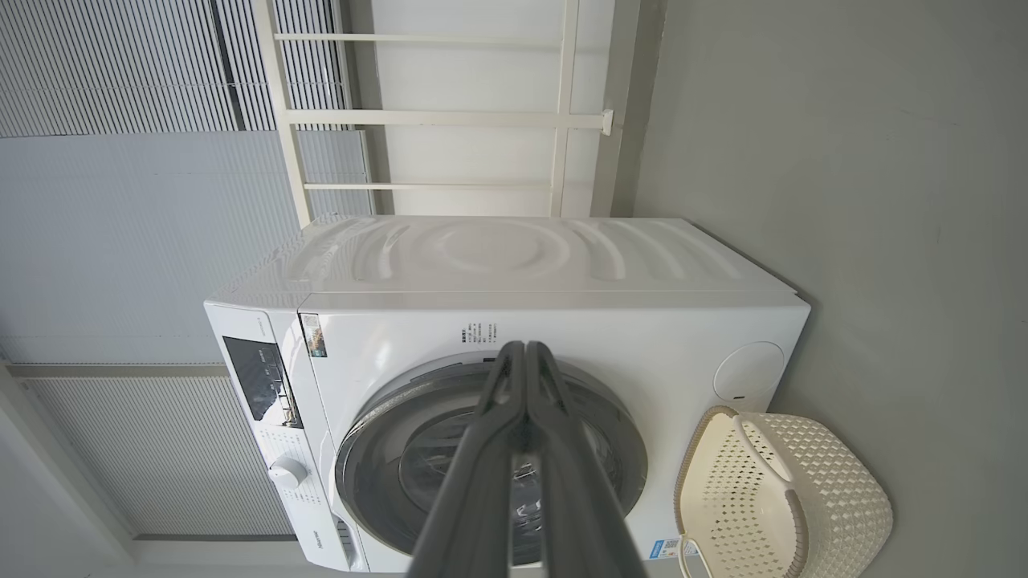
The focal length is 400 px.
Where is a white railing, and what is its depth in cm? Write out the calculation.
Position in the image: (562, 121)
Edge pixels: (274, 113), (570, 100)
Size in pixels = √((570 − 274)² + (113 − 100)²) = 296 px
Real size ≈ 77.8 cm
Distance from the camera = focal length × real size / size in pixels = 400 × 77.8 / 296 = 105.1 cm
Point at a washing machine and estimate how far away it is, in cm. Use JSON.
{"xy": [365, 323], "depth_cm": 47.6}
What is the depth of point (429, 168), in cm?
117.7
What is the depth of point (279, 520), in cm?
199.2
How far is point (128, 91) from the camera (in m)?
1.13
